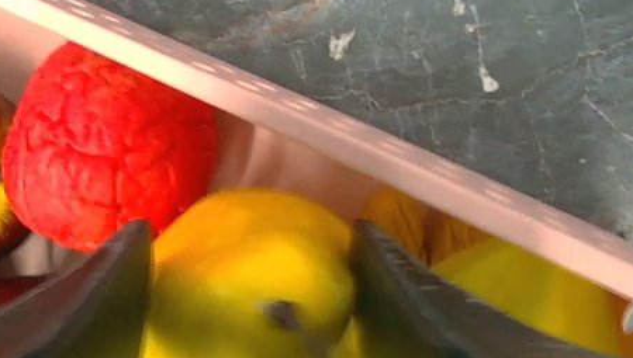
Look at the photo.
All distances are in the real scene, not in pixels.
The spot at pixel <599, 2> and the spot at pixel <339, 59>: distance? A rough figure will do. Around 8 centimeters.
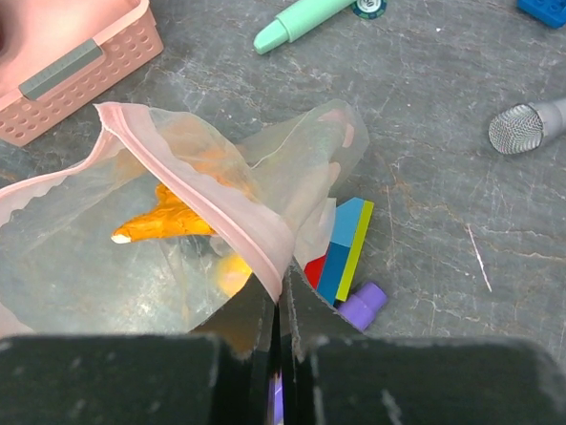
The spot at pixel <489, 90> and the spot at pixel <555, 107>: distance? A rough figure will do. Around 7 centimeters.
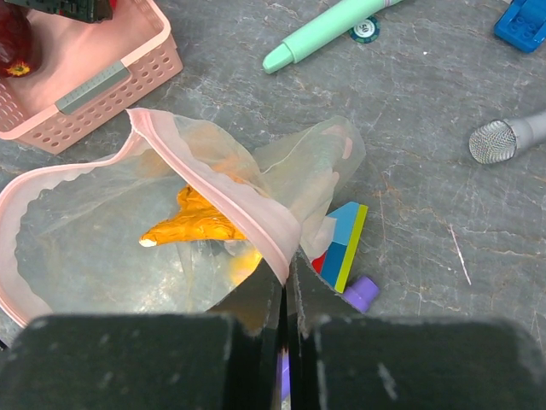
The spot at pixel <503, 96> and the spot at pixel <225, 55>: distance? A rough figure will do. Around 35 centimeters.
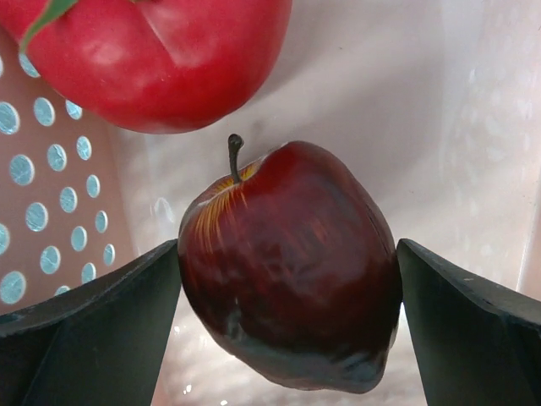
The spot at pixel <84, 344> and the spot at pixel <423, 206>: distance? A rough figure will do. Around 14 centimeters.
